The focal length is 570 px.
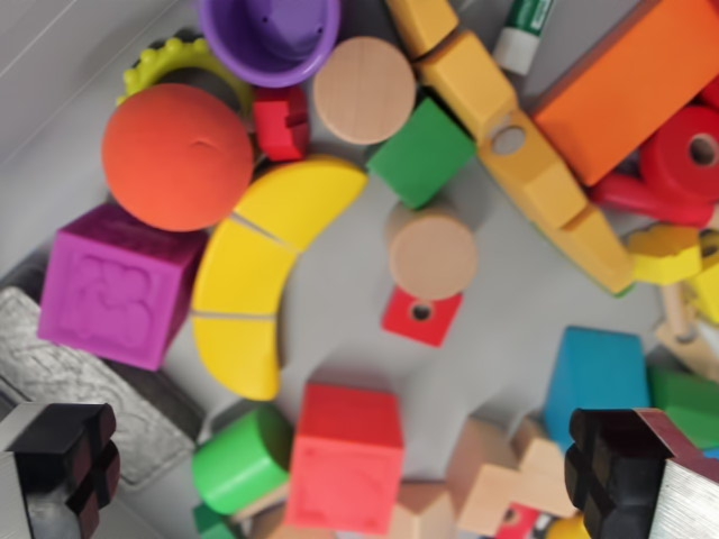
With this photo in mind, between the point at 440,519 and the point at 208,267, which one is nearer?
the point at 208,267

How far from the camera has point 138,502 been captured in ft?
1.117

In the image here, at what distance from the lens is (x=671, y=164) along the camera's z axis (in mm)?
268

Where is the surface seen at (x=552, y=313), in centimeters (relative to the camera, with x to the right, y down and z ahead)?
(10.4, 2.4, 32.2)

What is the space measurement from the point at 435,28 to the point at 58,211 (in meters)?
0.205

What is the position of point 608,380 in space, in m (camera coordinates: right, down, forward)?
(0.132, 0.060, 0.313)

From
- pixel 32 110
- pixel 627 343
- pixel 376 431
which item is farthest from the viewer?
pixel 627 343

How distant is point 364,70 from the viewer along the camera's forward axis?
0.761ft

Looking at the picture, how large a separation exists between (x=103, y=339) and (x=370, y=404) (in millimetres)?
143

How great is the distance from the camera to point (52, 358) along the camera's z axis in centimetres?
28.6

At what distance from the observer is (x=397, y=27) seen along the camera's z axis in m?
0.260

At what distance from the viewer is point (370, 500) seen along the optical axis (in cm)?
29.8

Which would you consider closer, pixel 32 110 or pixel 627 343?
pixel 32 110

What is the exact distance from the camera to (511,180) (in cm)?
25.9

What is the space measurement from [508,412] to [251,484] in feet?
0.506

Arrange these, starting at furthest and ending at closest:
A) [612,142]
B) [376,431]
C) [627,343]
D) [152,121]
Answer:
[627,343] → [376,431] → [612,142] → [152,121]

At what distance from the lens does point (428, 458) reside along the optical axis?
1.155ft

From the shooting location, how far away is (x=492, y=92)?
0.769 ft

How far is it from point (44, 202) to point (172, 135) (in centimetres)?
11.5

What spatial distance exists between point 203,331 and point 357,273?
0.085m

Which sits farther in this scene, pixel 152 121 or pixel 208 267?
pixel 208 267

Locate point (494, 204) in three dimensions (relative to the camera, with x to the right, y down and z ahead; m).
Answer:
(0.067, -0.035, 0.299)

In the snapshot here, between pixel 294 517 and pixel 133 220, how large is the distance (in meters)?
0.173
